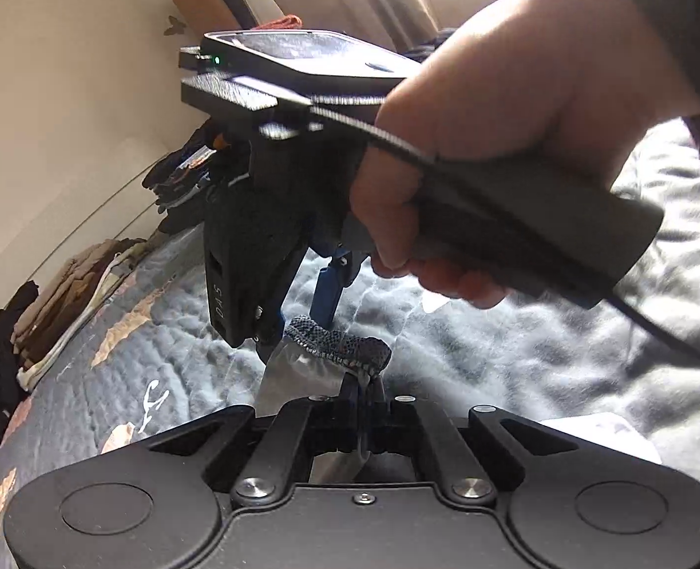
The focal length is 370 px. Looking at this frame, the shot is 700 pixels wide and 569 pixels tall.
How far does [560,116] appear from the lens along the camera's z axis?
2.91 inches

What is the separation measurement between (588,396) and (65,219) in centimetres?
186.3

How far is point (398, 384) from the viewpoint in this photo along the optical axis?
0.577 ft

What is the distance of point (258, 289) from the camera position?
159 millimetres

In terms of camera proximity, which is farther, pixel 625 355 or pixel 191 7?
pixel 191 7

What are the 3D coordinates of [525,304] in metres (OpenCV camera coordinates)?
(0.092, 0.010, 0.179)

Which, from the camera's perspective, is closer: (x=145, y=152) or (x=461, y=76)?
(x=461, y=76)

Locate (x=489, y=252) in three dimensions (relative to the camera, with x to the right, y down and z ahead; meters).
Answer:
(0.041, -0.010, 0.104)

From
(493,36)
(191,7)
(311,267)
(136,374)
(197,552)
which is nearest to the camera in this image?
(197,552)

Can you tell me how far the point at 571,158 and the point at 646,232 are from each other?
28 mm

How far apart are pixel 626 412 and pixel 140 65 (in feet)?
7.498

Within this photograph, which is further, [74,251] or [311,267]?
[74,251]

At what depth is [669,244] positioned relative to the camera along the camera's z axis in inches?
5.41

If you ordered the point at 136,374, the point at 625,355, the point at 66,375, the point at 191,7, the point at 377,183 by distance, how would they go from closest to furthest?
1. the point at 377,183
2. the point at 625,355
3. the point at 136,374
4. the point at 66,375
5. the point at 191,7

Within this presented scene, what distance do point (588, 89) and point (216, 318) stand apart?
168 mm

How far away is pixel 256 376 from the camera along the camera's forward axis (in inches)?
10.28

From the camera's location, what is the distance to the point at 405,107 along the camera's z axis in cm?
8.3

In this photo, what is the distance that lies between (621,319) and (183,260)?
78.6 cm

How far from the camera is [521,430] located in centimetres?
8.1

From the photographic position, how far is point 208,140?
29.80 inches

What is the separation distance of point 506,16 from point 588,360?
0.454 feet

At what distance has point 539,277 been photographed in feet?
0.314

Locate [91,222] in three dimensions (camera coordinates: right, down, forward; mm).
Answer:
(-1194, -291, 1385)
